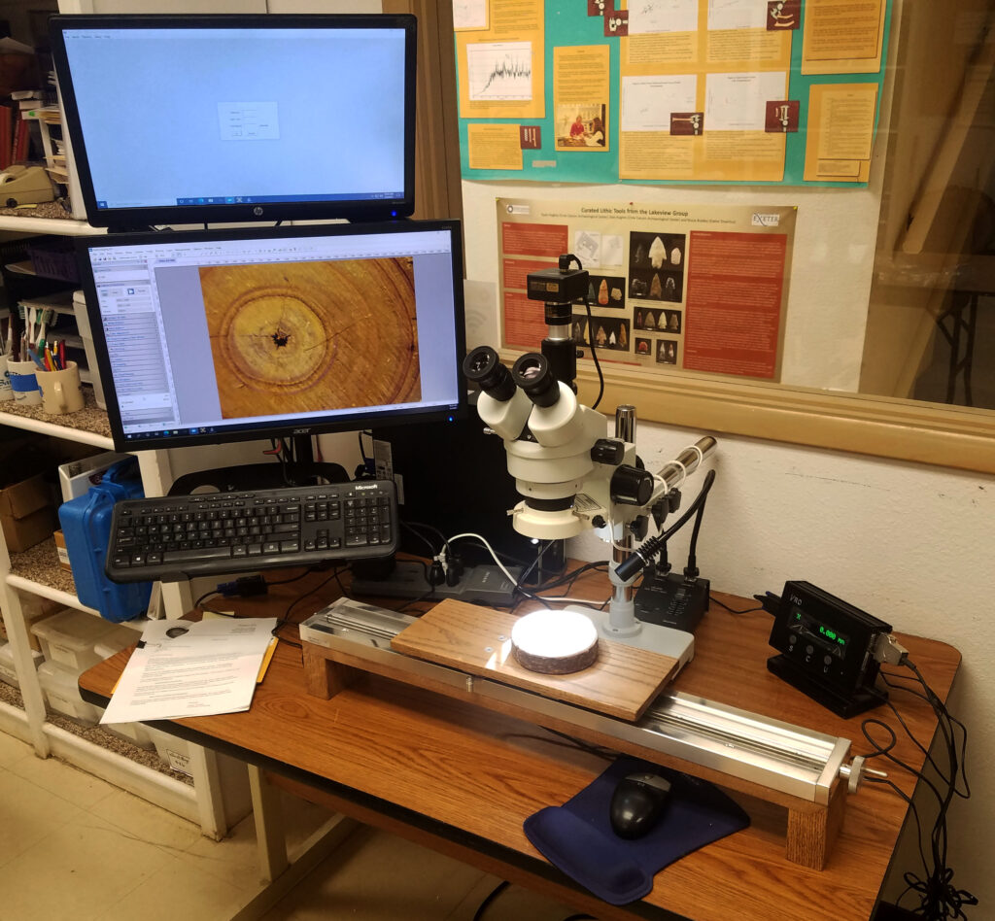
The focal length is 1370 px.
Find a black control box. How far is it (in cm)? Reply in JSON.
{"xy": [827, 649], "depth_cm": 173.7}
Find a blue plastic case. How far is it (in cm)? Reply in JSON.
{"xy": [94, 543], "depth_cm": 232.1}
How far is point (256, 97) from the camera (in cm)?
184.8
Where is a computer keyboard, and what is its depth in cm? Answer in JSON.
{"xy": [250, 531], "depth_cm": 190.1}
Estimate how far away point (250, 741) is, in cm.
169.3
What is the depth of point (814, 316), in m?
1.863
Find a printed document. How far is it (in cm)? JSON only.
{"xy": [192, 669], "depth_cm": 181.9}
